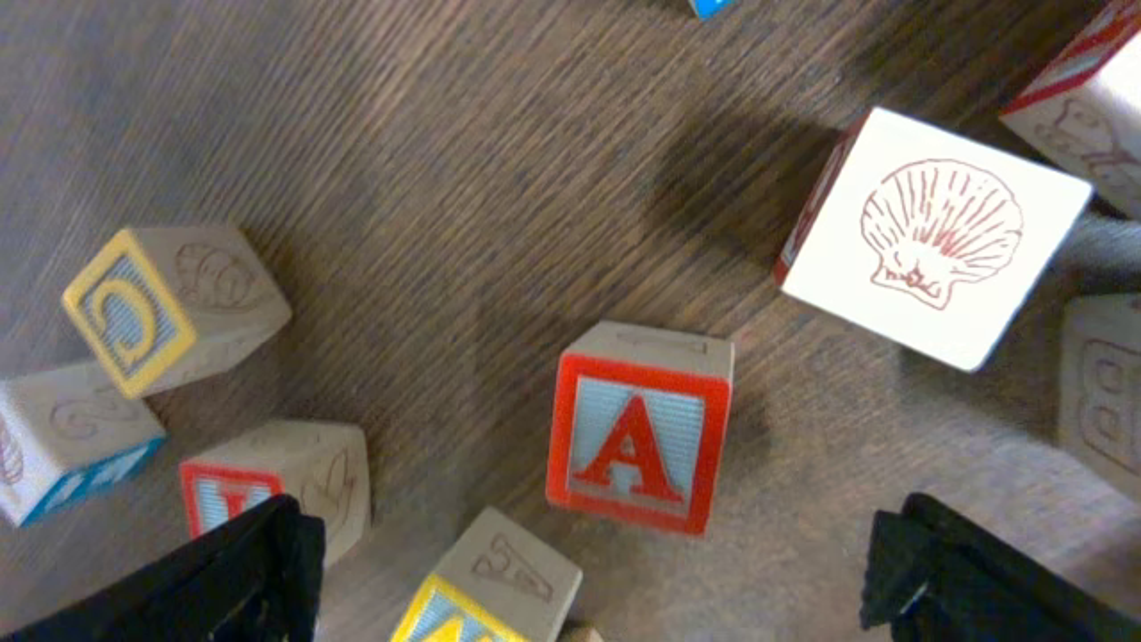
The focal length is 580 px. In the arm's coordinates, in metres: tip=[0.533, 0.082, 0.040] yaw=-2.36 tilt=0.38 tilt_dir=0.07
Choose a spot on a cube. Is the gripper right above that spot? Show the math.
Cube: at (644, 389)
Going straight down, the gripper lands at: (583, 498)
Error right in the picture ≈ 0.011 m
Error up in the picture ≈ 0.022 m
Picture right, in the arm's axes = (cos(yaw), sin(yaw)) = (cos(-2.36), sin(-2.36)) = (-0.710, -0.704)
Picture up, in the arm's axes = (-sin(yaw), cos(yaw)) = (0.704, -0.710)
Move = error right × picture right + error up × picture up = 0.011 × (-0.710, -0.704) + 0.022 × (0.704, -0.710) = (0.008, -0.023) m
Goal = tip + move = (0.533, 0.082) + (0.008, -0.023) = (0.541, 0.059) m
Distance to move = √(0.008² + (-0.023)²) = 0.024 m
Lined up (within 0.02 m)? 0.024 ≥ 0.02, so no
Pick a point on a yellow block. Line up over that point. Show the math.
Yellow block: at (136, 362)
Going straight down, the gripper lands at: (583, 498)
Error right in the picture ≈ -0.109 m
Error up in the picture ≈ 0.017 m
Picture right, in the arm's axes = (cos(yaw), sin(yaw)) = (cos(-2.36), sin(-2.36)) = (-0.710, -0.704)
Picture up, in the arm's axes = (-sin(yaw), cos(yaw)) = (0.704, -0.710)
Move = error right × picture right + error up × picture up = -0.109 × (-0.710, -0.704) + 0.017 × (0.704, -0.710) = (0.089, 0.065) m
Goal = tip + move = (0.533, 0.082) + (0.089, 0.065) = (0.622, 0.147) m
Distance to move = √(0.089² + 0.065²) = 0.110 m
Lined up before the move (within 0.02 m)? 0.110 ≥ 0.02, so no
